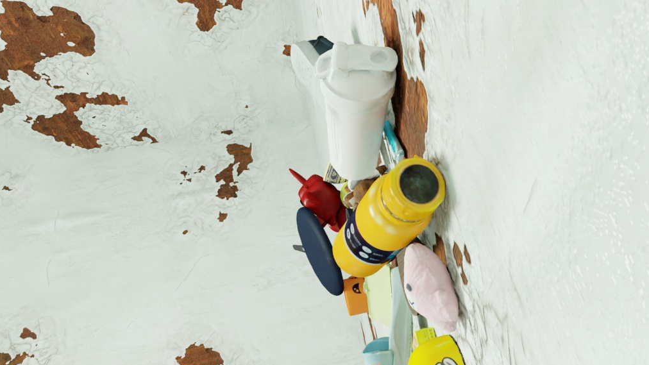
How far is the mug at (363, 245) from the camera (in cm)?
96.3
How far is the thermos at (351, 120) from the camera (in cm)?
79.0
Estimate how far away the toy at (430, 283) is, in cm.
65.5
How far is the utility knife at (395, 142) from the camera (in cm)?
81.7
